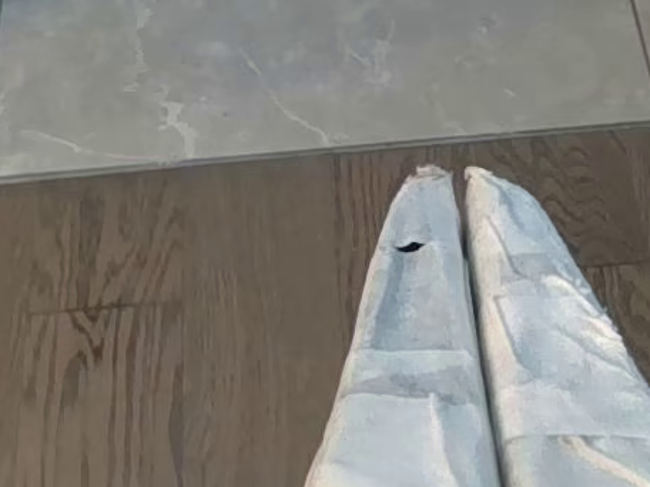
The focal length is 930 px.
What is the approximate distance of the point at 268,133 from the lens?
2.733ft

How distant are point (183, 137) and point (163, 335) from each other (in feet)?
0.609

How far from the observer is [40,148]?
84.1 centimetres

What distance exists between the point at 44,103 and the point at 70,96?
0.94 inches

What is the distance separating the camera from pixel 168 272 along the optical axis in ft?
2.559

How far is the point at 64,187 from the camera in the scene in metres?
0.822

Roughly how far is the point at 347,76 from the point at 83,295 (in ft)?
0.995

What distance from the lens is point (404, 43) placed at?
2.840ft

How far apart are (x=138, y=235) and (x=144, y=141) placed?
0.093 meters

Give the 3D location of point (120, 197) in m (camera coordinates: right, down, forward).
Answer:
(-0.177, -0.040, 0.814)

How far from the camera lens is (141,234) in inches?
31.39

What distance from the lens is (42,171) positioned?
83.1 cm

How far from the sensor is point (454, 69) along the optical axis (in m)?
0.849

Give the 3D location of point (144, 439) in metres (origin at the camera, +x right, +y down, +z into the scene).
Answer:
(-0.139, 0.151, 0.722)

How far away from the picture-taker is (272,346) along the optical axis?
2.449 ft

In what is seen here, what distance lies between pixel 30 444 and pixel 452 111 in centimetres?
44.8

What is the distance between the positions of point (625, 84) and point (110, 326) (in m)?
0.496

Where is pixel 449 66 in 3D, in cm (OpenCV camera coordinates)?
(11.4, -16.3, 85.1)
